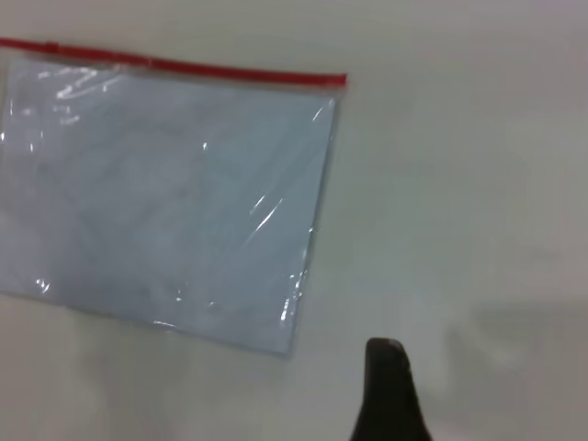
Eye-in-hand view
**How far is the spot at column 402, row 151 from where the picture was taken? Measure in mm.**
About 443 mm from the camera.

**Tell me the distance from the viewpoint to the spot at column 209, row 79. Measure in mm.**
Somewhere near 495 mm.

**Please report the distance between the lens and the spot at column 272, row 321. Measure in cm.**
Its depth is about 44.2 cm.

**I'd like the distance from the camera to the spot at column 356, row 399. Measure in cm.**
It's about 41.6 cm away.

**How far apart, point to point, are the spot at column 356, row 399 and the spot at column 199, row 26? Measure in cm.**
Estimated: 34.8 cm.

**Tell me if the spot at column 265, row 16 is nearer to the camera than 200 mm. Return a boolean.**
False

